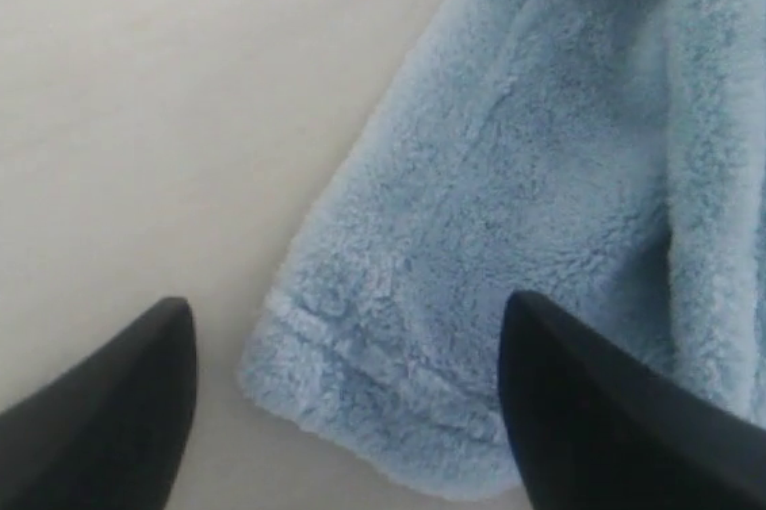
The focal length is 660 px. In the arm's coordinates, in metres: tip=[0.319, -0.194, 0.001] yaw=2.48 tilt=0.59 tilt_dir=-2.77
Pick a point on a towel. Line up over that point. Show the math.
Towel: pixel (571, 144)
Spot straight below the gripper: (329, 363)
Gap right in the picture ≈ 0.059 m
Gap up in the picture ≈ 0.050 m
Picture right, in the arm's axes = (cos(yaw), sin(yaw)) = (cos(2.48), sin(2.48)) = (-0.789, 0.614)
Picture up, in the arm's axes = (-sin(yaw), cos(yaw)) = (-0.614, -0.789)
Move = gap right × picture right + gap up × picture up = 0.059 × (-0.789, 0.614) + 0.050 × (-0.614, -0.789) = (-0.077, -0.003) m
Target = tip + move = (0.319, -0.194) + (-0.077, -0.003) = (0.242, -0.197) m
Distance to move = √((-0.077)² + (-0.003)²) = 0.077 m
Lined up before moving (within 0.02 m)? 0.077 ≥ 0.02, so no
